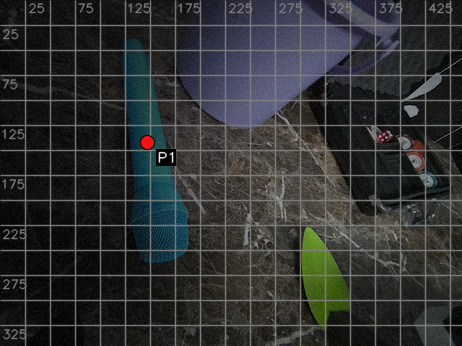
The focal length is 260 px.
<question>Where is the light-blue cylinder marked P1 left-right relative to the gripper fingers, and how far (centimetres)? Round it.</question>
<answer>Left: 5 cm.</answer>
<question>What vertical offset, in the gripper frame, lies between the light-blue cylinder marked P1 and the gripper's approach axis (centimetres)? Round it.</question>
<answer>Up: 1 cm.</answer>
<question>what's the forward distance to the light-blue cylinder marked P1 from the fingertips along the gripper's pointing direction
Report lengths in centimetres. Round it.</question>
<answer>Roughly 16 cm.</answer>
